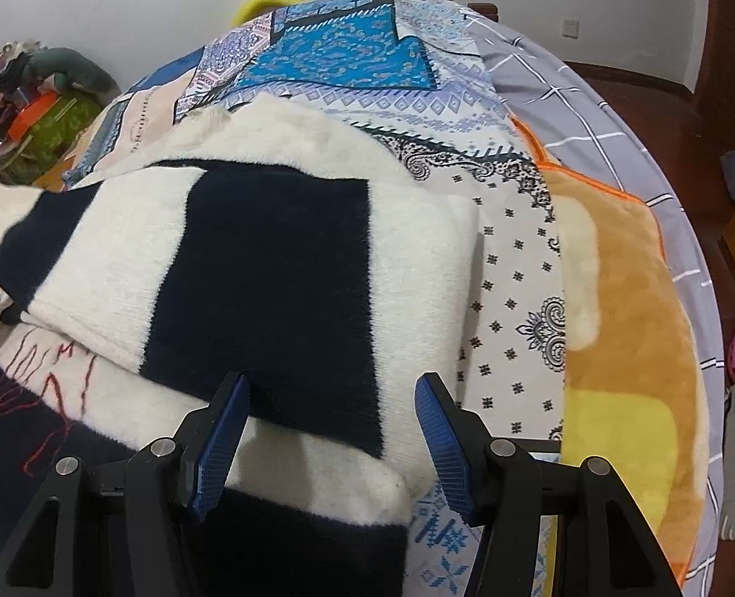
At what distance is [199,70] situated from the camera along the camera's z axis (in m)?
0.488

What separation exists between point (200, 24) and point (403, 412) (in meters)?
1.595

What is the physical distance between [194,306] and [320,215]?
7.6cm

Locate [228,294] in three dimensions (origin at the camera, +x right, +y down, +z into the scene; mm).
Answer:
(-60, -2, 142)

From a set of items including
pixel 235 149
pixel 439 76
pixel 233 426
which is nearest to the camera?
pixel 233 426

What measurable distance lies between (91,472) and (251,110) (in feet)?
0.871

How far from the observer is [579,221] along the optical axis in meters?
0.212

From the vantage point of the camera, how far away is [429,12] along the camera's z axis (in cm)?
42.3

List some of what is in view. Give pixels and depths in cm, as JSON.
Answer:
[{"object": "grey checked sheet", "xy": [592, 111], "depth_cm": 28.5}, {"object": "orange-yellow blanket", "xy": [620, 329], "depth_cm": 18.3}]

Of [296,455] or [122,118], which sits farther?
[122,118]

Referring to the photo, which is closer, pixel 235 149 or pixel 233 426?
pixel 233 426

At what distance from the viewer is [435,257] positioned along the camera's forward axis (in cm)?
16.1

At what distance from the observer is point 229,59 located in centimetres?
46.4

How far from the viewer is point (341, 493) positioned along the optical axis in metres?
0.116

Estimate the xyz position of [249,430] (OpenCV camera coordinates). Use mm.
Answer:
(-44, 51, 120)

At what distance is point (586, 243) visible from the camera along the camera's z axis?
0.207m

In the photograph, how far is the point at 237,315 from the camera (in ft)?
0.447

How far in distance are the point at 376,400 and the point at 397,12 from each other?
52.6 centimetres
